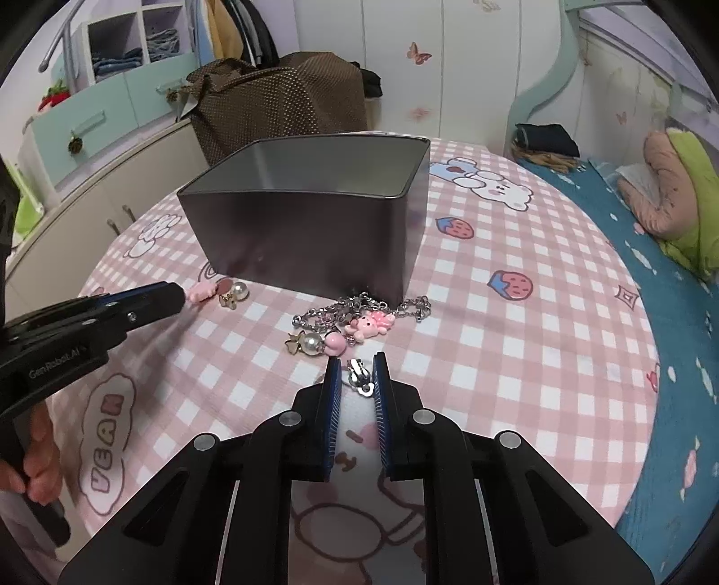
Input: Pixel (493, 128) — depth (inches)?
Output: Looks like 45.8 inches.
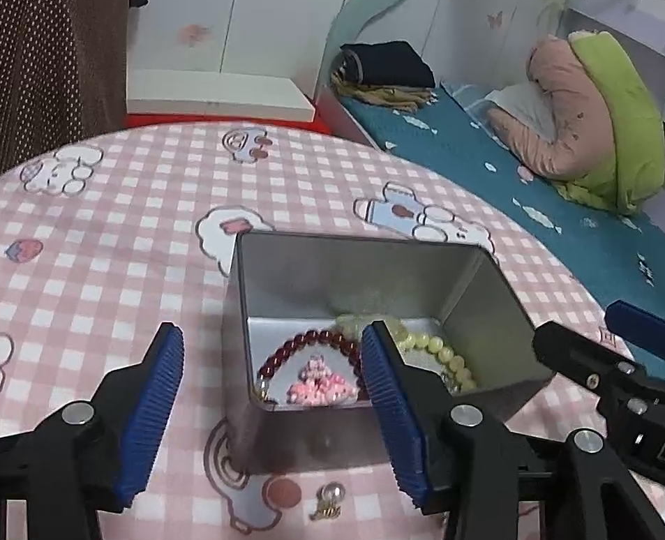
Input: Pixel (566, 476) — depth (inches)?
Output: Looks like 2.6 inches.
